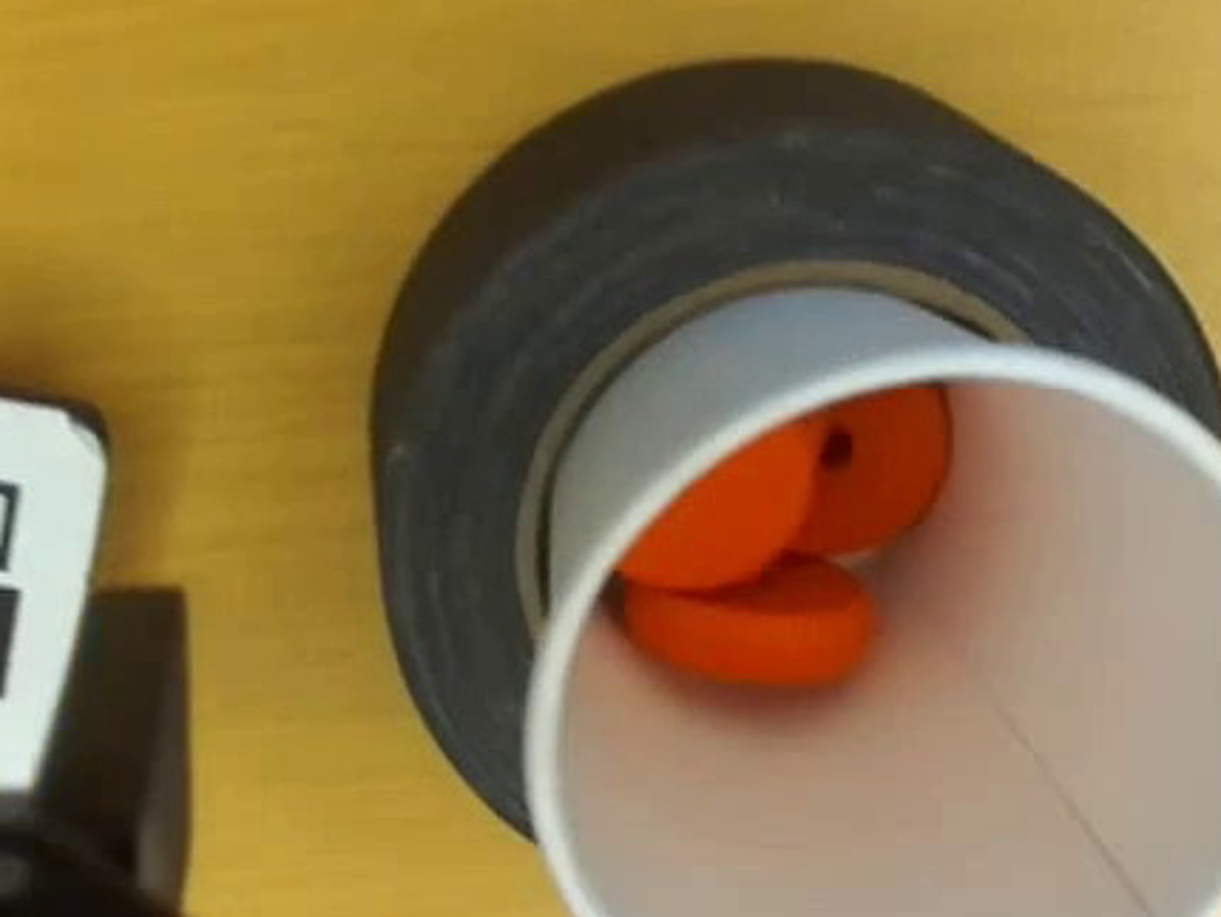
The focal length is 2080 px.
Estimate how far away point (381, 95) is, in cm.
31.8
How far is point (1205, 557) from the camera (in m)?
0.243
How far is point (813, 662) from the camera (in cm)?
31.4
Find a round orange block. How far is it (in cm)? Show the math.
Position in the image: (773, 631)
Edge pixels: (623, 623), (875, 623)
Span in the image = 875 - 623 = 252 px
Actual span ≈ 3.8 cm
Depth = focal length * actual span / span in the image = 2080 * 3.8 / 252 = 31.4 cm
